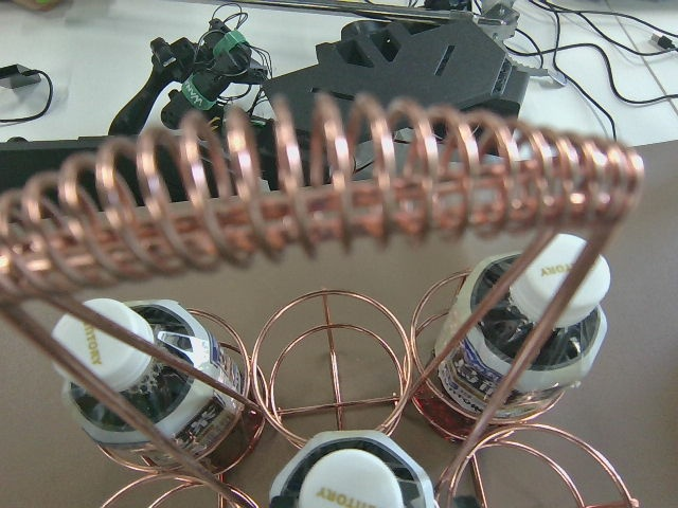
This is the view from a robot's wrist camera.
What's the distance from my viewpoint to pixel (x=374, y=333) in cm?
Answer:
38.0
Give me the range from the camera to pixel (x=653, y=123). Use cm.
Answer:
62.2
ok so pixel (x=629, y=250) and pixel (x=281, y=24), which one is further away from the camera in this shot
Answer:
pixel (x=281, y=24)
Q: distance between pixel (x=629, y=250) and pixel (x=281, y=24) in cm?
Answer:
56.4
